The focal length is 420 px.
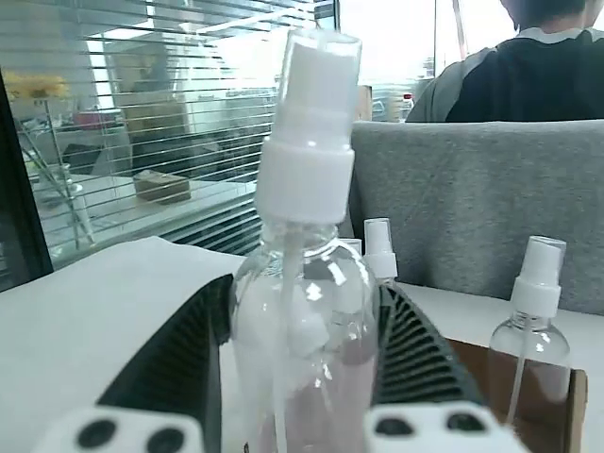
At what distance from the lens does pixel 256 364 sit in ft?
0.390

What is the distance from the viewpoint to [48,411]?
1.123 feet

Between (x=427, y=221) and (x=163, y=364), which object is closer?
(x=163, y=364)

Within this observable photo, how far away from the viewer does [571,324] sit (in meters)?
0.444

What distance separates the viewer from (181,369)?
0.314 feet

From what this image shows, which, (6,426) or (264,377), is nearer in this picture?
(264,377)

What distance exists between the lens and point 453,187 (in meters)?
0.486

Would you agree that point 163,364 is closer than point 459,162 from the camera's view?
Yes

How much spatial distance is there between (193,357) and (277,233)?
0.036 meters

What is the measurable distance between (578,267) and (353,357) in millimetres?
424

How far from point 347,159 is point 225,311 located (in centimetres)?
5.6

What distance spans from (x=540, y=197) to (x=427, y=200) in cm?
11.9

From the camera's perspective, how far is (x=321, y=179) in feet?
0.343

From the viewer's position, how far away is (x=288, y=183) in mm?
104

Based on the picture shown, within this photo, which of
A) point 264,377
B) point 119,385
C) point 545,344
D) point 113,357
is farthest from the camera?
point 113,357

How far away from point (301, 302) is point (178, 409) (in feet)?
0.129

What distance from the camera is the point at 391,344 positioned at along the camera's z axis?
104 millimetres

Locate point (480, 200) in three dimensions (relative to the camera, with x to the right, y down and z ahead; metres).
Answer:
(0.190, -0.029, 0.476)

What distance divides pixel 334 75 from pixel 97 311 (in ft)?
1.566

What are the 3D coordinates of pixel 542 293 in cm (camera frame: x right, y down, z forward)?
(12.8, 3.7, 23.6)

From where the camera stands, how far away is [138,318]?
46.7 cm

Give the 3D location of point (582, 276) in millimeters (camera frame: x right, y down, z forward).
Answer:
(286, 52, 450)

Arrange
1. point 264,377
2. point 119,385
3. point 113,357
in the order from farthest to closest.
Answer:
point 113,357, point 264,377, point 119,385
